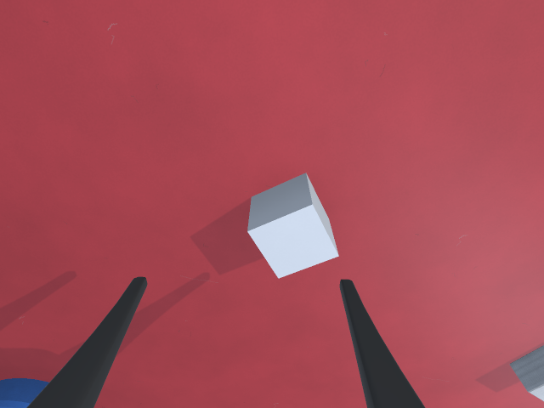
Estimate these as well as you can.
depth from camera for the surface at x=517, y=17
Report lengths in inches.
=> around 5.1 in
Depth of the surface at x=2, y=231 minus depth of the surface at x=155, y=59 (inches)?
=> around 1.8 in
camera to the cube near x=291, y=227 distance pls
Report lengths in inches.
=> around 5.7 in
How far does the surface at x=218, y=65 lie from the point of view of this shot (inches)?
=> around 5.5 in
how far is it the cube near x=291, y=227 to the surface at x=467, y=38
Report lengths in inches.
=> around 4.2 in
How far is the surface at x=467, y=38 from me, looking through this camera (inches)?
=> around 5.3 in
Along the viewing direction, how far away is the surface at x=303, y=385 (inches)?
=> around 10.2 in
